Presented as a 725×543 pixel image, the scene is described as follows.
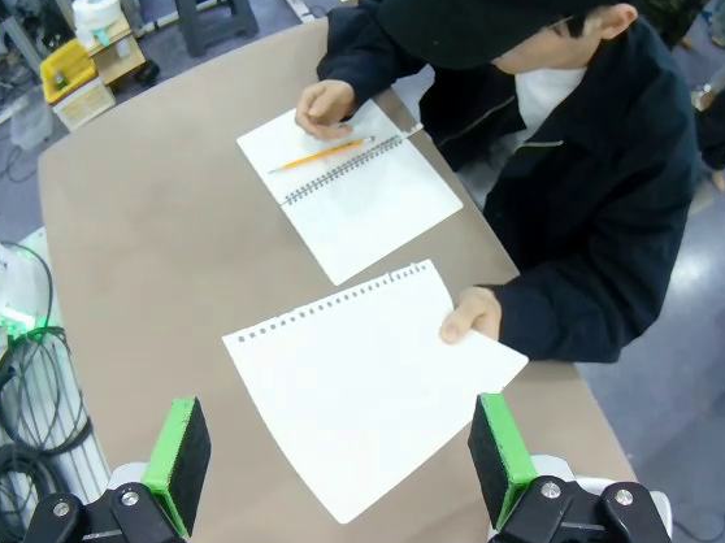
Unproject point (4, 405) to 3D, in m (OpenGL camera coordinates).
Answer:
(-0.676, -0.241, -0.678)

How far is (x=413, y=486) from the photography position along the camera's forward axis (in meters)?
0.504

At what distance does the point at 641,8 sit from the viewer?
138.5cm

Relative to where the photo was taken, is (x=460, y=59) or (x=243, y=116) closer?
(x=460, y=59)

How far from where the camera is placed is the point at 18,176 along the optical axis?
1.722m

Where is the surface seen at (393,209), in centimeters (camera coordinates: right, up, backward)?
(4.2, 8.7, -65.7)

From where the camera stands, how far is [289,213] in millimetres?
663

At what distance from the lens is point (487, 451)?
0.117 metres

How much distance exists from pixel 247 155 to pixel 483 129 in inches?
14.32

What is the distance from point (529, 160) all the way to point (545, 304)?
0.190 m

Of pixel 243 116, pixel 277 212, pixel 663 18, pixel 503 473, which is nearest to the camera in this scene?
pixel 503 473

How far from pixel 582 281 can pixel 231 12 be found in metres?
1.997

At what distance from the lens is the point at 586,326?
1.678 ft

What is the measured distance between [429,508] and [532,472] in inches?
17.94

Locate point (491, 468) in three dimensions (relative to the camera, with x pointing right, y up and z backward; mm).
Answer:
(34, -52, -113)

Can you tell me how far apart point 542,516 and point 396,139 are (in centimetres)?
67.5

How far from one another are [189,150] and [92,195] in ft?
0.613

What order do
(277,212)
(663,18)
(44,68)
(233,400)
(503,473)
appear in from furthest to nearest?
(44,68) > (663,18) > (277,212) > (233,400) > (503,473)

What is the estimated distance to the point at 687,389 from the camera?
52.35 inches

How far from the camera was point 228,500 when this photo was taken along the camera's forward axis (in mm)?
506

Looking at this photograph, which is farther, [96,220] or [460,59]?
[96,220]

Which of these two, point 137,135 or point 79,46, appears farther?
point 79,46

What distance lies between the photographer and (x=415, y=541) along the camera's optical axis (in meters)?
0.477
